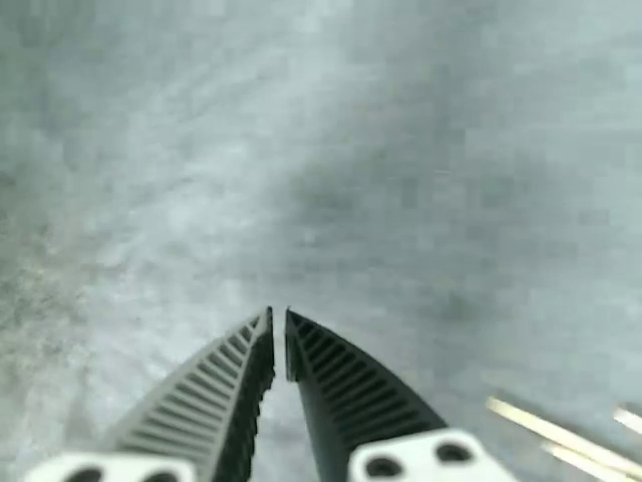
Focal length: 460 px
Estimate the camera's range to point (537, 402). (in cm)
Its depth is about 15.2 centimeters.
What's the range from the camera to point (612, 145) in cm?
I'd estimate 13.4 centimeters.
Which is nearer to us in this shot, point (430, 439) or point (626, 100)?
The closer one is point (430, 439).
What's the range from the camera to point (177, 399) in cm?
About 8.9 centimeters.
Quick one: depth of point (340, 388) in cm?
Somewhere near 9.2 centimeters.
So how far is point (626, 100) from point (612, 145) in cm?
Straight line: 1.3 centimeters.
